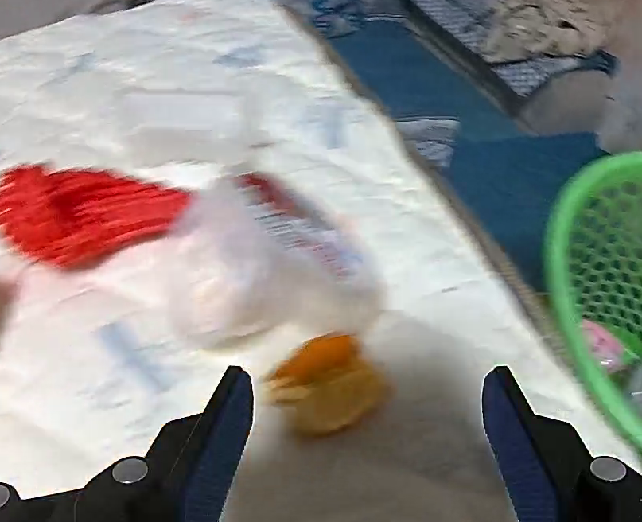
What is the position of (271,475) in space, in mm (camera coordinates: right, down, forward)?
(-21, 87, 185)

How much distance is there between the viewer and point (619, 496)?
62mm

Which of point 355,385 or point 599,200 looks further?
point 599,200

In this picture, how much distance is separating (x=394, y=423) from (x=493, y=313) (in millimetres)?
88

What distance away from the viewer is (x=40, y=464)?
171 millimetres

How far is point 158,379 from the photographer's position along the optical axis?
20.6 cm

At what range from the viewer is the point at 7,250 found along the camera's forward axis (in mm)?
237

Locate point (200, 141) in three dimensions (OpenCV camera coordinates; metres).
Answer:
(-0.069, -0.067, 0.266)

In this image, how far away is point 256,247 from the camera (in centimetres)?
17.9

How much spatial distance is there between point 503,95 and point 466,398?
0.90 m

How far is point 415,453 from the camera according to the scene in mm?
197

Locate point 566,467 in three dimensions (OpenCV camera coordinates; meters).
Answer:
(0.042, 0.037, 0.073)

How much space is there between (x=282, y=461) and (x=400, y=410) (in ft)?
0.19

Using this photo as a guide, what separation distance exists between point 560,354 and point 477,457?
87mm

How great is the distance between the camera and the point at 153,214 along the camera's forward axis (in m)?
0.24

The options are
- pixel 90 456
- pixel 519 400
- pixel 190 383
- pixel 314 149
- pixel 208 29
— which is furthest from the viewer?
pixel 208 29

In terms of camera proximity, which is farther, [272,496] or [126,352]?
[126,352]

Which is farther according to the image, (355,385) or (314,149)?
(314,149)

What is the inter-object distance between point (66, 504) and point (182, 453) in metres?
0.03

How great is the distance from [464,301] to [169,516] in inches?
8.28

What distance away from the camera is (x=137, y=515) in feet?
0.22

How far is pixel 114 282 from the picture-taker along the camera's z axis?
0.23 m

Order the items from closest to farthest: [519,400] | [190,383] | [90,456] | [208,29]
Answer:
[519,400], [90,456], [190,383], [208,29]
